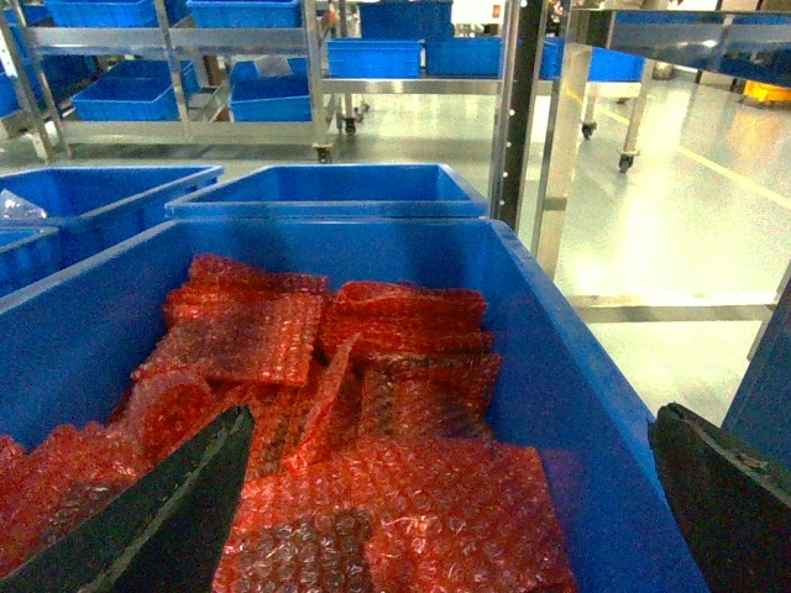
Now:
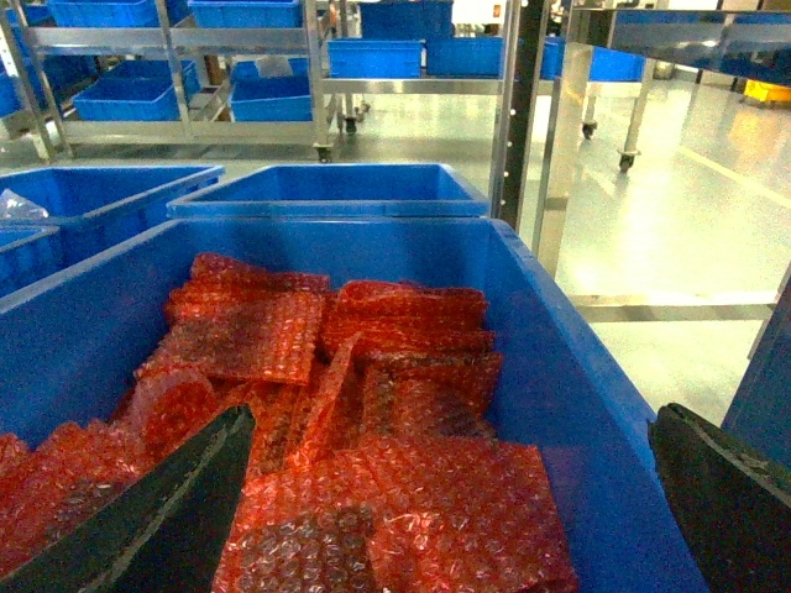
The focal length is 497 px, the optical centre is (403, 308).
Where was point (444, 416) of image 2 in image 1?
[442, 418]
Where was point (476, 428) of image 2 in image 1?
[475, 429]
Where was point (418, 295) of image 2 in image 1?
[417, 296]
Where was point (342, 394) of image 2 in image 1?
[341, 396]
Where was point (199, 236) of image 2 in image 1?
[197, 237]
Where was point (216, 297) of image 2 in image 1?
[214, 298]
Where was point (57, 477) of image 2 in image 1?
[53, 480]
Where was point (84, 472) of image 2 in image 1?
[80, 475]
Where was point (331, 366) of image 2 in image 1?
[330, 367]
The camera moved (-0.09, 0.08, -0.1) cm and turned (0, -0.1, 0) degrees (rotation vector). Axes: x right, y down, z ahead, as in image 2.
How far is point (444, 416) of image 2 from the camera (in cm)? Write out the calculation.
Match in image 1: (442, 418)
Lens distortion: small
With the camera's turn undone = (442, 418) rotated by (0, 0.1, 0) degrees = (443, 418)
Shift in y = 418 - 416 = 2 px, too small to triangulate
Depth by eye ~ 37.6 cm
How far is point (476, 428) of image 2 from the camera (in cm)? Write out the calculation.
Match in image 1: (475, 429)
Lens distortion: small
With the camera's turn undone = (475, 429) rotated by (0, 0.1, 0) degrees = (476, 429)
Shift in y = 429 - 428 = 1 px, too small to triangulate
Depth by eye ~ 39.7 cm
